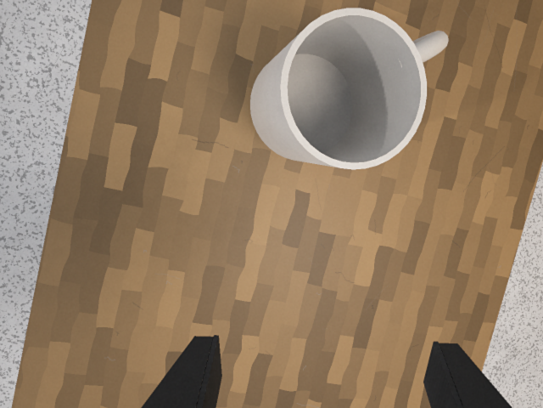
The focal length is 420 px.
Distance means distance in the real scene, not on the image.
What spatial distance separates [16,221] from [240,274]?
133mm

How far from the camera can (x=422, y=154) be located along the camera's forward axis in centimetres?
29.2

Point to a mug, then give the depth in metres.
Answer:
[344,90], 0.271 metres

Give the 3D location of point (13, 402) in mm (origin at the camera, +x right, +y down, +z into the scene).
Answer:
(-155, 119, 262)

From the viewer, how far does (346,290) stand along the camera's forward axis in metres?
0.296

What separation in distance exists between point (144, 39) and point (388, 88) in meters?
0.142

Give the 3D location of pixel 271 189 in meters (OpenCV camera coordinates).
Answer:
(0.000, -0.009, 0.275)

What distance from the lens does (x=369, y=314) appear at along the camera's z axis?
30.2 centimetres

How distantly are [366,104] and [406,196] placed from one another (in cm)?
7.9

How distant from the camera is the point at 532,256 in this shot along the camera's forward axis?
324 mm

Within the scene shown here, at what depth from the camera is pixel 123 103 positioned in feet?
0.822

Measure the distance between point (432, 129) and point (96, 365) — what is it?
0.270 m

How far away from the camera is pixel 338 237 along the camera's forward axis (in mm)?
289

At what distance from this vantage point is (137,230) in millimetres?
262

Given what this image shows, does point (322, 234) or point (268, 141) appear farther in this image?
point (322, 234)

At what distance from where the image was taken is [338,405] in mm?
307
